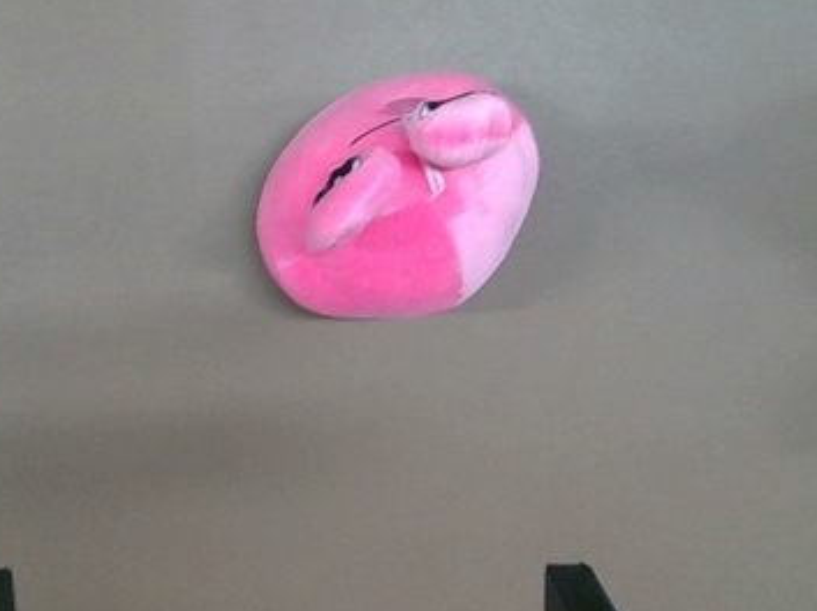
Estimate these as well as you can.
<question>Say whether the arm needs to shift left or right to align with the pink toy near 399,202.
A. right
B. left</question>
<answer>A</answer>
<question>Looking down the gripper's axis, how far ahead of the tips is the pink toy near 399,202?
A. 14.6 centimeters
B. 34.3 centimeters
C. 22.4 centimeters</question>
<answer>B</answer>
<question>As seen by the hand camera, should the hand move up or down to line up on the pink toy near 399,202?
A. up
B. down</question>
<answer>A</answer>
